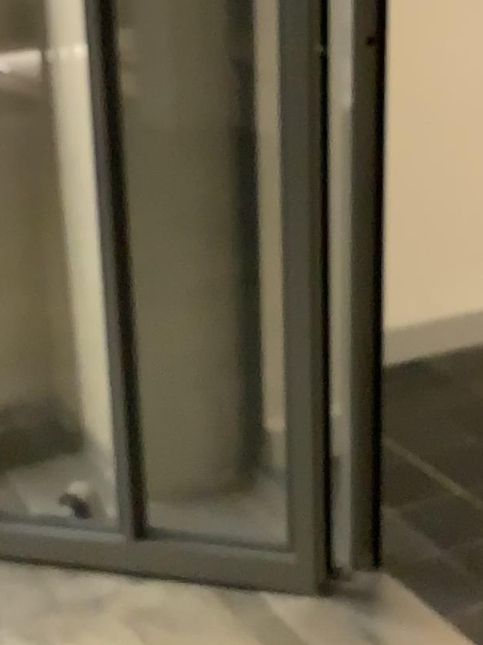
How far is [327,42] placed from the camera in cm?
225

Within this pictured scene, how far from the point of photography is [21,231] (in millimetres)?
3263

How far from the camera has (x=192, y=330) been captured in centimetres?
282

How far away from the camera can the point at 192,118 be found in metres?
2.67

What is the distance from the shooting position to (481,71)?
3.66 meters

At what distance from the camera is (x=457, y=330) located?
390 centimetres

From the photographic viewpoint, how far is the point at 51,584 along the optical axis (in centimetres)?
269

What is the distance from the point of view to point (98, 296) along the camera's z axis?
254 cm

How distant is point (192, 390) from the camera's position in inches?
113
